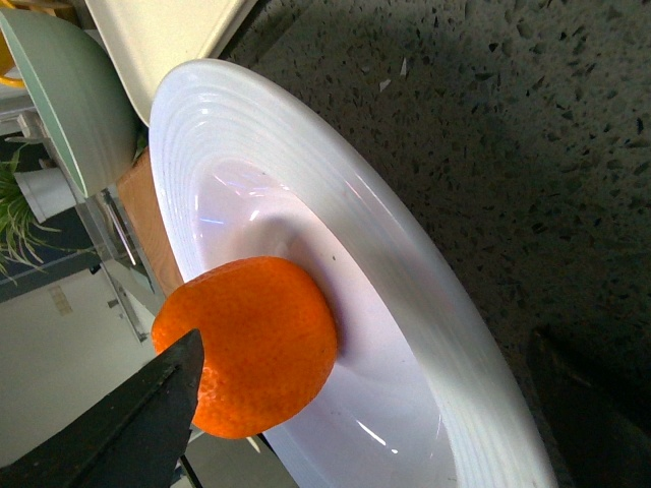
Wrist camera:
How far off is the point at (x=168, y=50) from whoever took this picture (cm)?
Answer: That's 19.2 centimeters.
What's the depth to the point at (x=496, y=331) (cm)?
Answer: I'd estimate 10.4 centimeters.
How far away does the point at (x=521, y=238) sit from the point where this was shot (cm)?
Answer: 8.8 centimeters from the camera.
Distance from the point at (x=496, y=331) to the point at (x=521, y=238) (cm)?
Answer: The distance is about 2.9 centimeters.
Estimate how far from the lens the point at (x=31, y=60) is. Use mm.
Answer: Roughly 242 millimeters.
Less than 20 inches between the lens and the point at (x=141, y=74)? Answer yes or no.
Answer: Yes.
